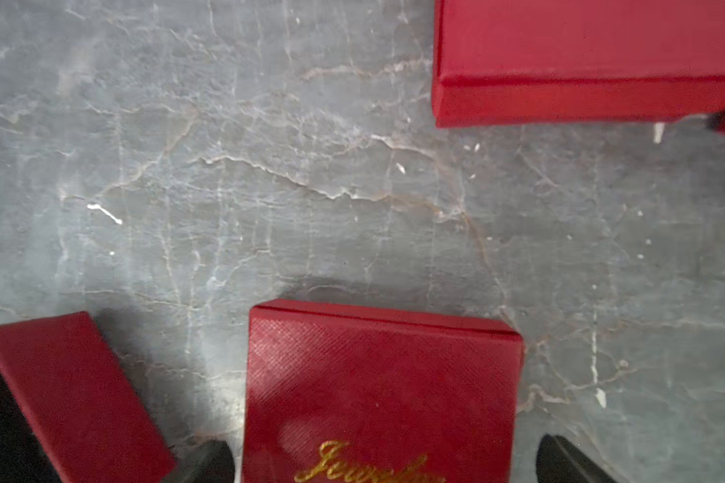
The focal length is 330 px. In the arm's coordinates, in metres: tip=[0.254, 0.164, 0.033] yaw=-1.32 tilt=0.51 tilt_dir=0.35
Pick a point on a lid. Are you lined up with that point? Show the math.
Lid: at (383, 372)
Where the gripper would land: (387, 449)
Error right in the image ≈ -0.001 m
Error up in the image ≈ 0.021 m
Image right, in the arm's axes = (cos(yaw), sin(yaw)) = (cos(-1.32), sin(-1.32)) = (0.248, -0.969)
Image up, in the arm's axes = (-sin(yaw), cos(yaw)) = (0.969, 0.248)
Move = error right × image right + error up × image up = -0.001 × (0.248, -0.969) + 0.021 × (0.969, 0.248) = (0.020, 0.006) m
New position = tip + move = (0.254, 0.164) + (0.020, 0.006) = (0.274, 0.170) m
Length of the move = √(0.020² + 0.006²) = 0.021 m
Lined up (within 0.02 m)? 0.021 ≥ 0.02, so no
